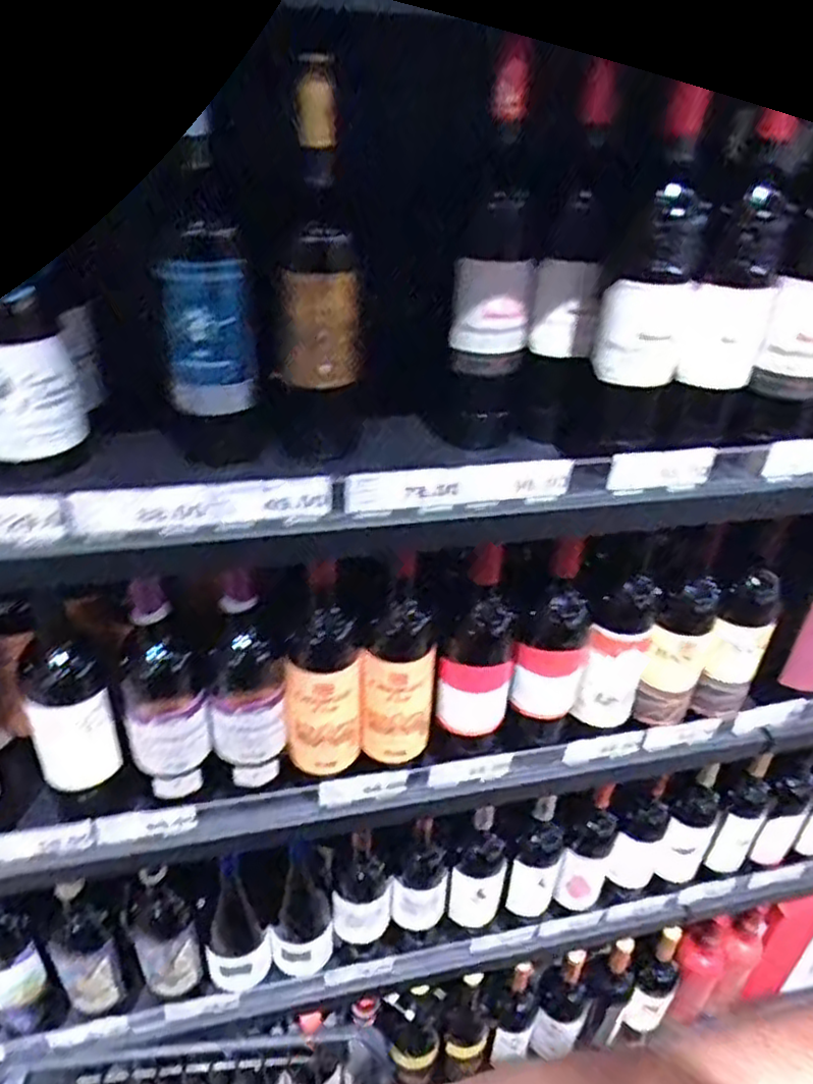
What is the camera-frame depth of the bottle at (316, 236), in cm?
59.5
